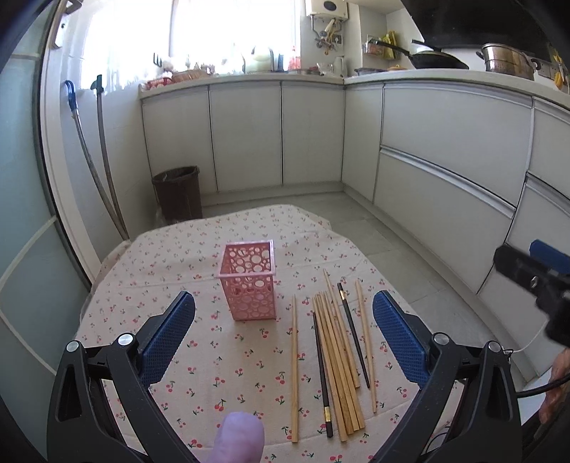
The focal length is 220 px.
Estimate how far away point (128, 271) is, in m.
0.41
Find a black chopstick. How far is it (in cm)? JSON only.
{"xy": [339, 285], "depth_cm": 38.1}
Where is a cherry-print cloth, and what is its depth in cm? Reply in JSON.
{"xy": [228, 365], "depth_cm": 25.4}
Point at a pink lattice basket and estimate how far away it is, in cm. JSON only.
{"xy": [248, 263], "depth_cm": 34.7}
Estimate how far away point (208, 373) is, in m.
0.24
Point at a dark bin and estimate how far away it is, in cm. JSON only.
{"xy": [177, 187], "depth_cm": 93.3}
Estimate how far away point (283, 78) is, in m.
1.02
